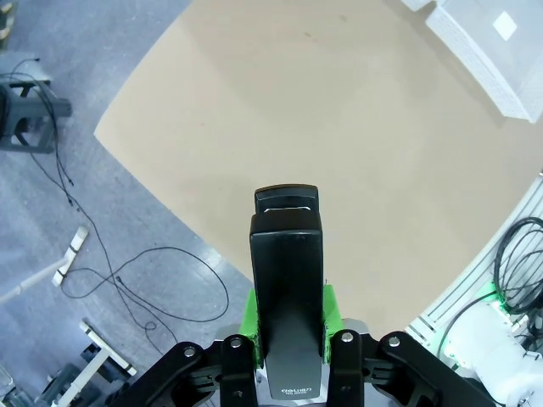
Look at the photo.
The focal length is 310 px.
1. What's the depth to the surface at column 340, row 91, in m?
0.386 m
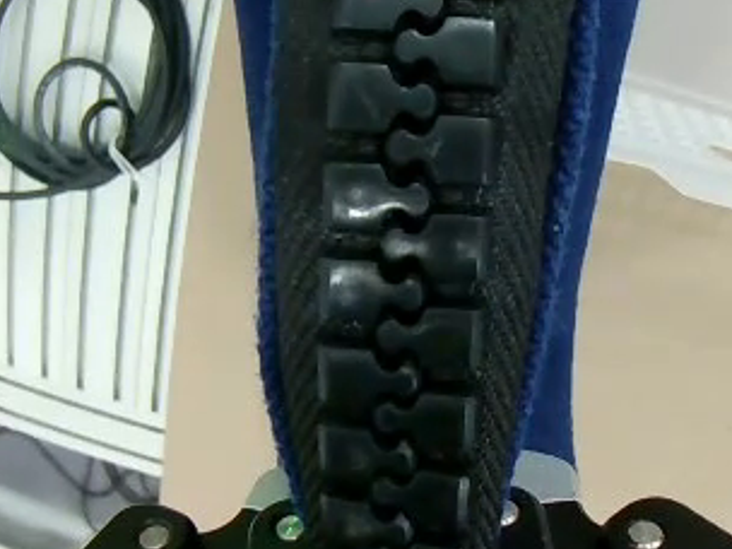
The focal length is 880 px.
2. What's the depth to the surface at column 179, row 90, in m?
0.419 m
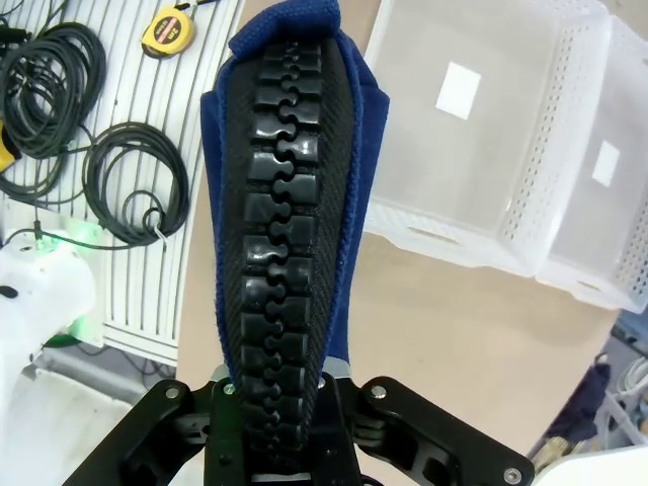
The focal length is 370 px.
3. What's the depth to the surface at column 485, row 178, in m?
0.343 m
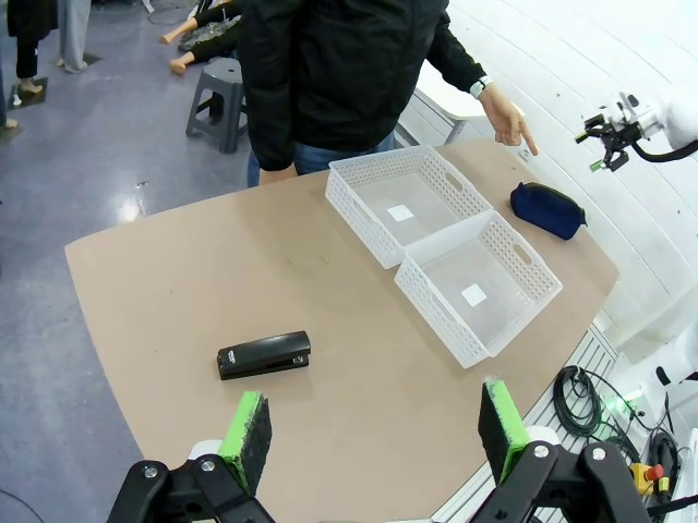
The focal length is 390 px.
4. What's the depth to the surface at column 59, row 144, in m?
1.650 m
